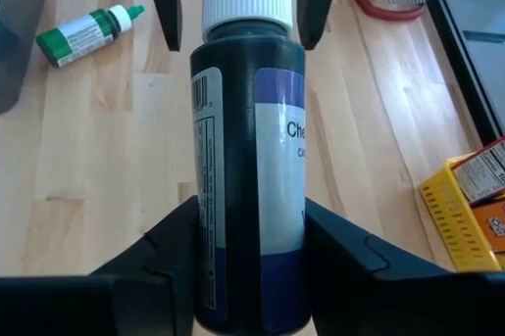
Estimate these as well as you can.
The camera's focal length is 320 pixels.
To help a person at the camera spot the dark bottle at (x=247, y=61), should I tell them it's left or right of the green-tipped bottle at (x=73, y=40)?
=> right
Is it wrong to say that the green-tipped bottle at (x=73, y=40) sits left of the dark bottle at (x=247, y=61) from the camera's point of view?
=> no
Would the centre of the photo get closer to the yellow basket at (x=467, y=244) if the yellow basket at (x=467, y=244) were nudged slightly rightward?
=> no
